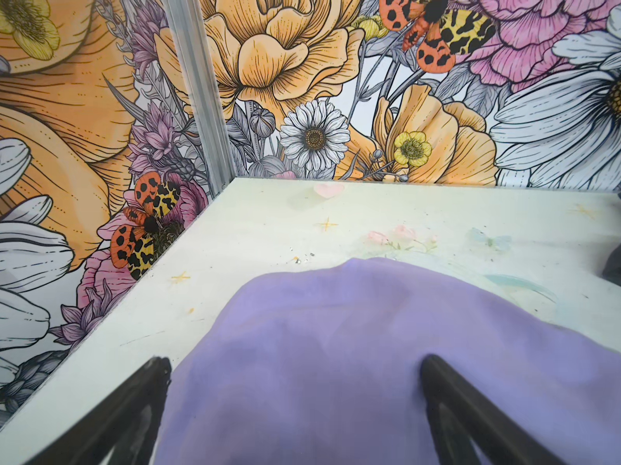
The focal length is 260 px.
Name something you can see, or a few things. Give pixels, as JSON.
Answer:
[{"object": "cloth", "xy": [335, 353]}]

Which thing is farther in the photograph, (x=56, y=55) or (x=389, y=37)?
(x=389, y=37)

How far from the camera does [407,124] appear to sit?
428 millimetres

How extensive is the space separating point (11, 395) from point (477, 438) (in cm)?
37.8

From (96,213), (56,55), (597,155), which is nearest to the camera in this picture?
(56,55)

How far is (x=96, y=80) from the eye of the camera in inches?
11.10

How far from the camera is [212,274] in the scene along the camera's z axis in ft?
0.989

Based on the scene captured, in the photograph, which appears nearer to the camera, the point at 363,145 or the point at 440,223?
the point at 440,223

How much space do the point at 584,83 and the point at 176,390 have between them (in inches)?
21.73

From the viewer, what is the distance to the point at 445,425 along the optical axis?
0.088 metres

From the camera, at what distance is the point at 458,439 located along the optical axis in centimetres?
8.6

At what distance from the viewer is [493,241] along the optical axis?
12.62 inches

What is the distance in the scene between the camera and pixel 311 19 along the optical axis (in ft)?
1.237

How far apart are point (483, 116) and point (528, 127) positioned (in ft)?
0.205

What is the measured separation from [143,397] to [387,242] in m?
0.294

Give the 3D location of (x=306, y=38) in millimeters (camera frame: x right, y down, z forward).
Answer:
(-7, -277, 390)

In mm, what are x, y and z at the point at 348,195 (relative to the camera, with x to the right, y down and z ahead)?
(59, -57, 422)

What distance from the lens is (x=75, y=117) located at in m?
0.265
